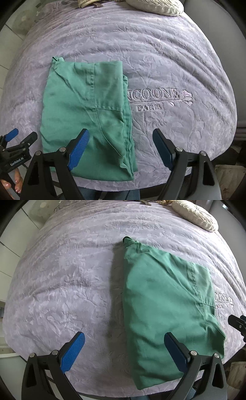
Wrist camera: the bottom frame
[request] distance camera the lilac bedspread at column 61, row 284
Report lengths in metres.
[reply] Roughly 0.232 m
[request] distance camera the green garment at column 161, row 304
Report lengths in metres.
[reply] Roughly 0.160 m
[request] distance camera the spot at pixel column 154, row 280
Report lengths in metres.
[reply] Roughly 0.175 m
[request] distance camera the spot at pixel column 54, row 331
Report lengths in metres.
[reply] Roughly 0.201 m
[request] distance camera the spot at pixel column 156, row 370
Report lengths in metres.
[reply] Roughly 0.124 m
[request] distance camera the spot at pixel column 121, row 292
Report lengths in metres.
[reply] Roughly 0.219 m
